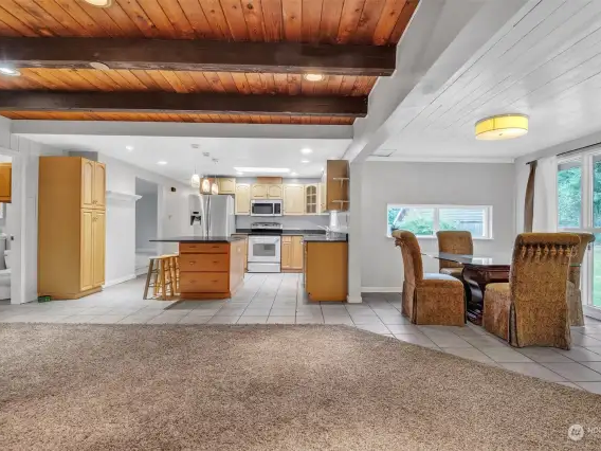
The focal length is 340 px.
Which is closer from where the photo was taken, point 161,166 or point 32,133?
point 32,133

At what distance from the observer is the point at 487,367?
2443mm

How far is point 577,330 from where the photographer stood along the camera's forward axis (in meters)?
3.45

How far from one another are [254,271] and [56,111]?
185 inches

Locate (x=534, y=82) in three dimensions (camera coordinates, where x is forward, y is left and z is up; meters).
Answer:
(2.53, -1.76, 1.07)

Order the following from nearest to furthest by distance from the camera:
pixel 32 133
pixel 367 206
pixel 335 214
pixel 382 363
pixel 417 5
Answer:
pixel 417 5 → pixel 382 363 → pixel 32 133 → pixel 367 206 → pixel 335 214

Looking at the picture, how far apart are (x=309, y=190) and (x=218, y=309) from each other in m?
4.35

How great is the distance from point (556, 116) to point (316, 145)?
267 centimetres

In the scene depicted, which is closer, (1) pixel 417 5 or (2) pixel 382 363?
(1) pixel 417 5

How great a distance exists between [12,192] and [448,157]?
615cm

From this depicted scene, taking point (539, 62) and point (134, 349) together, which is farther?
point (134, 349)

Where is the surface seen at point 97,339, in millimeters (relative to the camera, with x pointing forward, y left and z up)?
(3088, 1797, -1011)

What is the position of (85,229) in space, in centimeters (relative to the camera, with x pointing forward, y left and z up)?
(477, 295, -5)

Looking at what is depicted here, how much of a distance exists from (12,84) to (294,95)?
2.73 m

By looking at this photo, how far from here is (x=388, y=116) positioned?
280 cm

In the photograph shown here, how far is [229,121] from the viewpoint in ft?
14.1

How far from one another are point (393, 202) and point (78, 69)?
14.6ft

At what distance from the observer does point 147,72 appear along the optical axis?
10.1 ft

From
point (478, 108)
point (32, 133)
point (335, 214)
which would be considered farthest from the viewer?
point (335, 214)

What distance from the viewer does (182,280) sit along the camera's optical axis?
481cm

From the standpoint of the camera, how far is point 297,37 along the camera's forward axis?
95.7 inches

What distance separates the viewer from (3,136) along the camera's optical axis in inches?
164

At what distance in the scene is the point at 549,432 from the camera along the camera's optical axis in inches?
65.4
